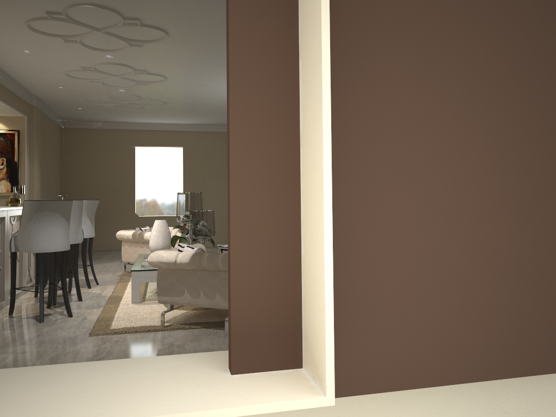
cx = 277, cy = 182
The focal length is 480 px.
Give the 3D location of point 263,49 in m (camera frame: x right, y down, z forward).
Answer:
(-0.03, -0.26, 0.92)

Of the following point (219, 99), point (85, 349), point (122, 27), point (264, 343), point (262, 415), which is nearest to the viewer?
point (264, 343)

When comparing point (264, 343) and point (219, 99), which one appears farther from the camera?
point (219, 99)

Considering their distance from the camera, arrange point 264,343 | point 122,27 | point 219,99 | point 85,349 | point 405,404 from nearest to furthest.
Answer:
point 264,343 → point 405,404 → point 85,349 → point 122,27 → point 219,99

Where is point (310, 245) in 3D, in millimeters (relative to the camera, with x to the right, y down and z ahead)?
(59, 113, 867)

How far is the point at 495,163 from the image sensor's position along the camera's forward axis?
3.39 feet

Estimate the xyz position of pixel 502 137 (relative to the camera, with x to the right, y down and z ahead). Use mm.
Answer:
(486, -98, 1040)

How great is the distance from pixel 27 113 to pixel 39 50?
7.37ft

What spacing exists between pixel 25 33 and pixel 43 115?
3.56 metres

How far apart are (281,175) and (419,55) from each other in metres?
0.39

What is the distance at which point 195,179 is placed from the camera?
30.7 ft

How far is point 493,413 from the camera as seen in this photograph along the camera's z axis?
1159mm

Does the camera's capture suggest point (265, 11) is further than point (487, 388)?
No

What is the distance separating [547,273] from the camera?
106 cm

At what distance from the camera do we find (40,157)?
7.24 m

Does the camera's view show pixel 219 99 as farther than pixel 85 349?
Yes

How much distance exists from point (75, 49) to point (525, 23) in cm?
442

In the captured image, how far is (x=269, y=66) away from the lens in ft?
3.04

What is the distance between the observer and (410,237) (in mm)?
982

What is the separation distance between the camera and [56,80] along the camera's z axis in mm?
5806

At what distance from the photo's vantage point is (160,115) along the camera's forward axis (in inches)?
326

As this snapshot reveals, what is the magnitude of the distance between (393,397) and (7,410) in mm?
784

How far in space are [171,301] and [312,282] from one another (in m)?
2.88
